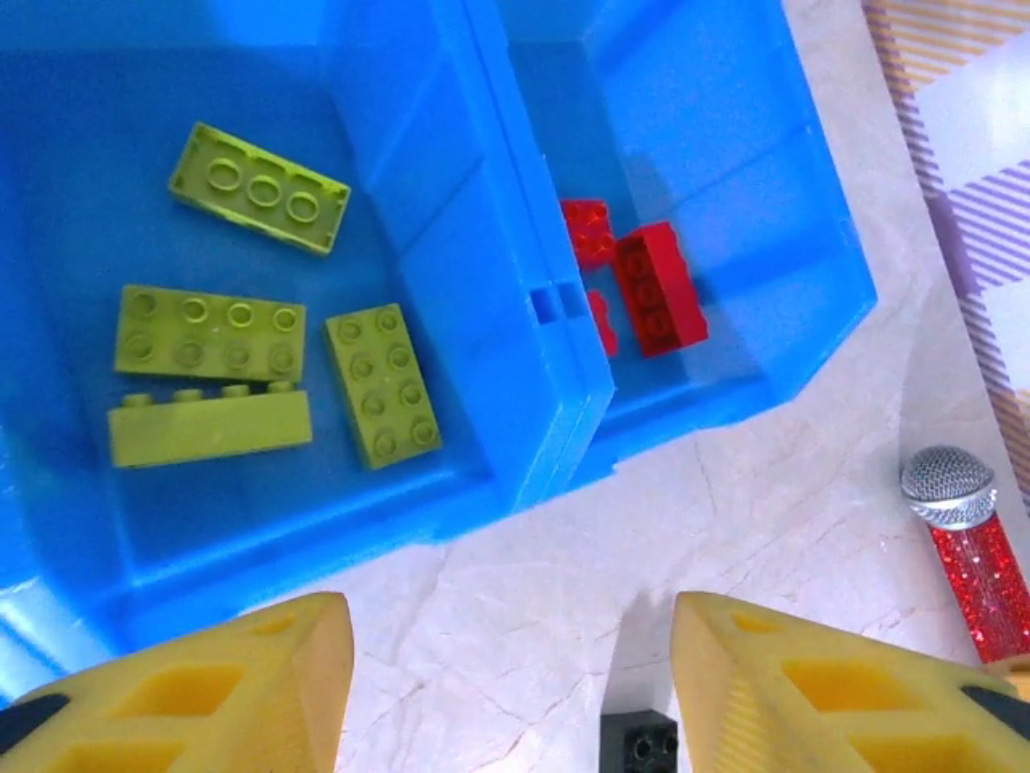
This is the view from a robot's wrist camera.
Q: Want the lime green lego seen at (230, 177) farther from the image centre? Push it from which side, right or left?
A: Right.
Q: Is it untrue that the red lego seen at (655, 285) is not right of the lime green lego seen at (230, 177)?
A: Yes.
